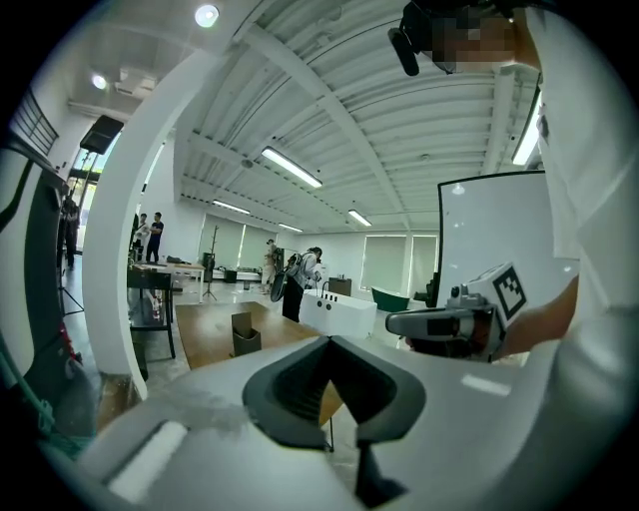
Query: Could you estimate how much farther the surface at (238, 294) is from the camera than the surface at (195, 308)? A rough figure will do. Spell it out.
Result: ten feet
Query: Does the surface at (254, 306) or the surface at (274, 121) sit farther from the camera?
Result: the surface at (274, 121)
Query: How far apart are the surface at (326, 187) and the surface at (377, 176) in real space, point to point? A rough figure will do. Spell it out.
Result: four feet
Query: Which is nearest the camera out of the surface at (372, 290) and the surface at (326, 187)?
Result: the surface at (326, 187)
